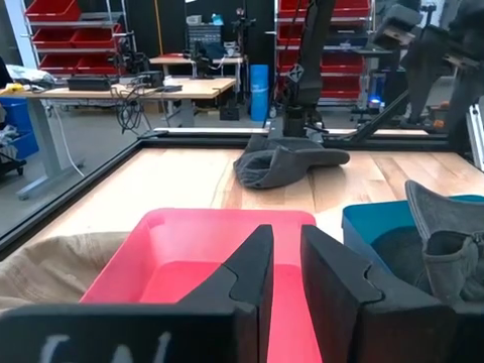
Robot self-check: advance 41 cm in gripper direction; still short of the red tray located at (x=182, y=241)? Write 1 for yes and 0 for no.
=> 0
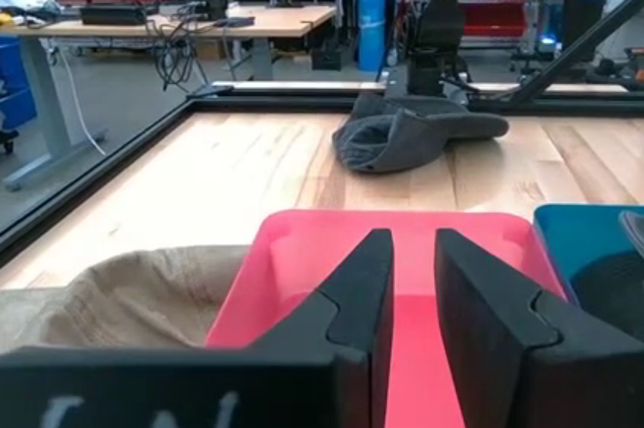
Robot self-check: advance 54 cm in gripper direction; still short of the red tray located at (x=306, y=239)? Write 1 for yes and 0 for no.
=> 0
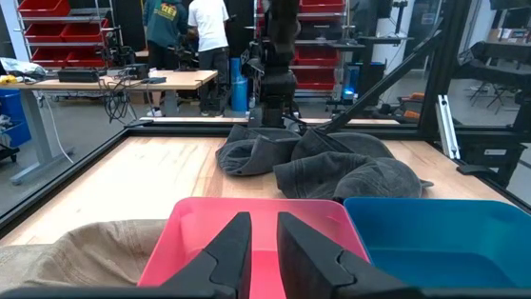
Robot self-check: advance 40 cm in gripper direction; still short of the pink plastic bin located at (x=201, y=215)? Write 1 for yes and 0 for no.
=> 0
